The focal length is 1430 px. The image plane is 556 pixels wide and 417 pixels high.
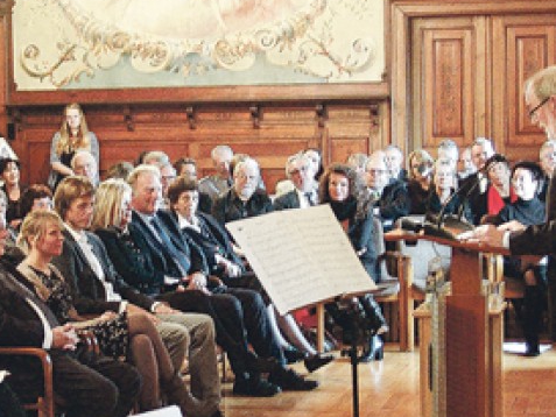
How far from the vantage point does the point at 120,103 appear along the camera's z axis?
13128mm

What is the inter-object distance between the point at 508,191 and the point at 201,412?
12.5ft

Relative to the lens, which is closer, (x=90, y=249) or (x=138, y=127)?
(x=90, y=249)

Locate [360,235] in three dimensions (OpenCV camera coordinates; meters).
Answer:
(0.51, 0.17, 8.90)

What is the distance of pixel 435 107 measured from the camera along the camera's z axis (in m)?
12.8

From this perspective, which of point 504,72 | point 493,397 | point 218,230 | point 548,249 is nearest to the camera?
point 548,249

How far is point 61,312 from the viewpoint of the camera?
616 centimetres

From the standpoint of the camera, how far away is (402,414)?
7.12 m

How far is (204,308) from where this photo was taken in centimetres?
762

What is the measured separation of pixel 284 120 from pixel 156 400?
693 centimetres

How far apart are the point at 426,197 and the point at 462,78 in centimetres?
247

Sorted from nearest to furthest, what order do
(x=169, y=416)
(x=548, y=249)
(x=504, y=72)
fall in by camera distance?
(x=169, y=416) < (x=548, y=249) < (x=504, y=72)

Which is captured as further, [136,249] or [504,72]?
[504,72]

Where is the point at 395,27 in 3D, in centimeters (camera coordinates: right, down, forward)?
(104, -160, 1274)

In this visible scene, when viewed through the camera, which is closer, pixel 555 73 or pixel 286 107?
pixel 555 73

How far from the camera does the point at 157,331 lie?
21.7 ft

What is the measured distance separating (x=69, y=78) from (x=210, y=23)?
1.41 m

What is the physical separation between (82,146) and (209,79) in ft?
4.30

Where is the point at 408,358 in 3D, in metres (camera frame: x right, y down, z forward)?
(0.79, 0.91, 8.79)

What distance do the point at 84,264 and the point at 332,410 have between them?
4.90 feet

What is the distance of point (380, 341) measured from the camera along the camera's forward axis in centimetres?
880

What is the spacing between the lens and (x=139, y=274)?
293 inches

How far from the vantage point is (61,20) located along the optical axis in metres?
13.2
